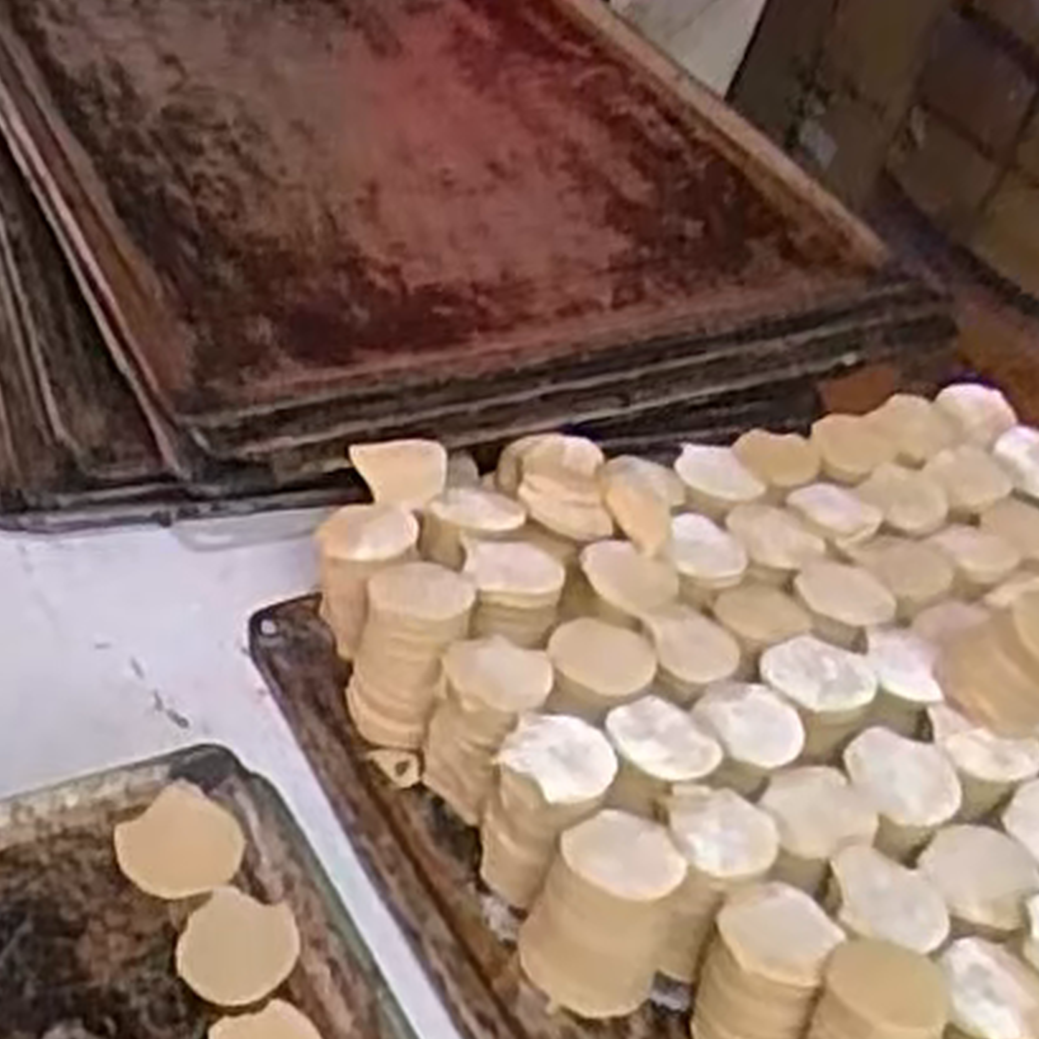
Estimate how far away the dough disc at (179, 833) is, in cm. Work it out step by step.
Opposite edges: (133, 885), (228, 808)
Real size ≈ 3.3 cm
Size in the image = √((228 - 133)² + (885 - 808)²) = 122 px
Focal length ≈ 1530 px
Depth = focal length · real size / size in the image = 1530 · 3.3 / 122 = 41.4 cm
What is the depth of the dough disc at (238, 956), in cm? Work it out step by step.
Opposite edges: (174, 948), (301, 948)
Real size ≈ 3.3 cm
Size in the image = 301 - 174 = 127 px
Depth = focal length · real size / size in the image = 1530 · 3.3 / 127 = 39.8 cm
